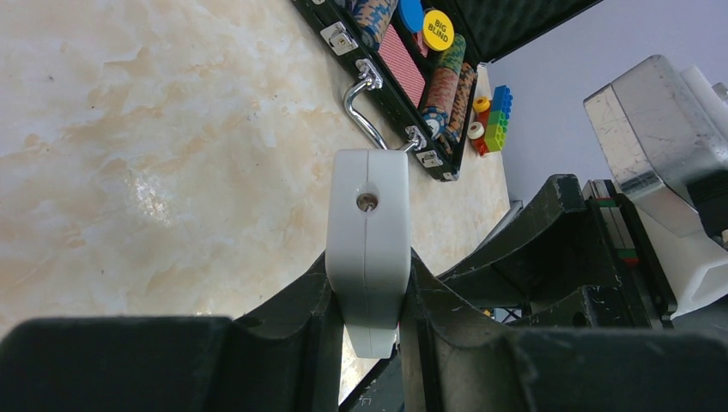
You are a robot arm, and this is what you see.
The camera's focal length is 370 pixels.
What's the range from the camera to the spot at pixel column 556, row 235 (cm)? Somewhere near 16.3 cm.
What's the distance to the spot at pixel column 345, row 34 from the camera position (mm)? It's 321 mm away.
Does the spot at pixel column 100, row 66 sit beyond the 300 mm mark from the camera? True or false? false
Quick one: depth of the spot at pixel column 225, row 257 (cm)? It's roughly 25.7 cm from the lens.
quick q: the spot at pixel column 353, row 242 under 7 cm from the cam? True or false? false
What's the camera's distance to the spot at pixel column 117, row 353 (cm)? The camera is 3.2 cm from the spot at pixel column 117, row 353.
